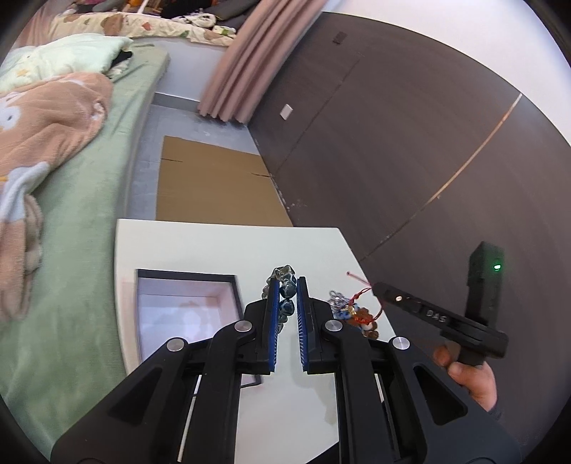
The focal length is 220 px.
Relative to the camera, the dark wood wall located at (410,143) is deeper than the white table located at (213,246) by 38.7 centimetres.
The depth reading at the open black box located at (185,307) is 22.3 centimetres.
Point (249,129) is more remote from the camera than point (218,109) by 29.7 centimetres.
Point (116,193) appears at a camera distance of 27.3 centimetres.
